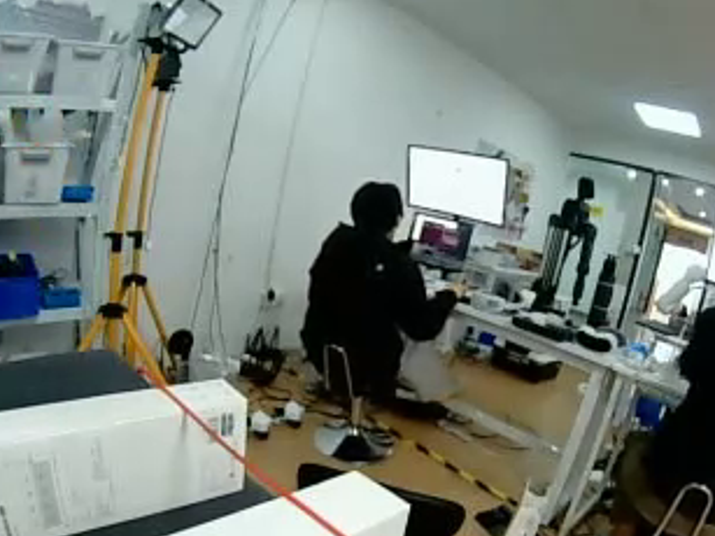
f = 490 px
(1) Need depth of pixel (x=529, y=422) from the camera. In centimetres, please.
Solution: Close to 281.8 cm.
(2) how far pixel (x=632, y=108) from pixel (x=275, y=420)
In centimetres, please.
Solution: ~416.0 cm
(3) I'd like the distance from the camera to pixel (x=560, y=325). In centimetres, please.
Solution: About 179.3 cm from the camera.
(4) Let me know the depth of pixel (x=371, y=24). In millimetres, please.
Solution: I'd say 3198 mm.
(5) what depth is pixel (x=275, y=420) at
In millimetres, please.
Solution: Its depth is about 2205 mm.
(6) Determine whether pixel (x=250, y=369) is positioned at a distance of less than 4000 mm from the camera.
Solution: Yes
